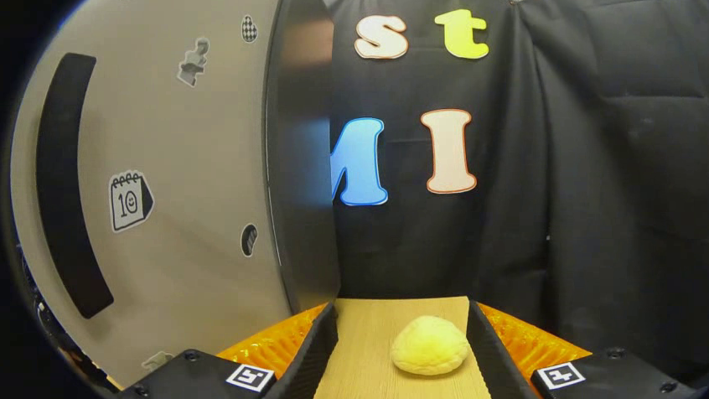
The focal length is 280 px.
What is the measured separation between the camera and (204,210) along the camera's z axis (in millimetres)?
243

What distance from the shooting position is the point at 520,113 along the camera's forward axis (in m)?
0.71

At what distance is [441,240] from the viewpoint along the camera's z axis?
2.670ft

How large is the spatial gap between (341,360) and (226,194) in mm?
482

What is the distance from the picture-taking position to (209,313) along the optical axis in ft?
0.73

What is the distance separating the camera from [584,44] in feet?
1.42

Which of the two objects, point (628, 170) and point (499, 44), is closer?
point (628, 170)

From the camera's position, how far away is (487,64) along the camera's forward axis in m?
0.75

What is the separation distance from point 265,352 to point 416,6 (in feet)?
3.95

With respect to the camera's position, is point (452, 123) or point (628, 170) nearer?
point (628, 170)

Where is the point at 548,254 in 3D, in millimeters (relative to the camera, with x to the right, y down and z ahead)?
(585, 197, 645)

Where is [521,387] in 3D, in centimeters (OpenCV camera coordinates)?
(5.0, 7.2, 5.4)

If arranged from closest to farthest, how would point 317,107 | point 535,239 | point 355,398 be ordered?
point 355,398 → point 317,107 → point 535,239

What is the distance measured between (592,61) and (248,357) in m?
0.94

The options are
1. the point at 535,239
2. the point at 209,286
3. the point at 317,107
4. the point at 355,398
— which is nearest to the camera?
the point at 209,286

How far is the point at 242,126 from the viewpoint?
30.6 centimetres

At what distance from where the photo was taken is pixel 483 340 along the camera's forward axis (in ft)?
0.33

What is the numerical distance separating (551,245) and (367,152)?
0.66 m

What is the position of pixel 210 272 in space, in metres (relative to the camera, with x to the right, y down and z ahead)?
(-0.152, 0.084, 0.240)

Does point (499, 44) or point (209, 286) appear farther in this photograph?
point (499, 44)

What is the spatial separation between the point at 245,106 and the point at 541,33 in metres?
0.97

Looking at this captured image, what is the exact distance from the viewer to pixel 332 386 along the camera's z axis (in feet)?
1.37

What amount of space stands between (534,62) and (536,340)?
99.1cm
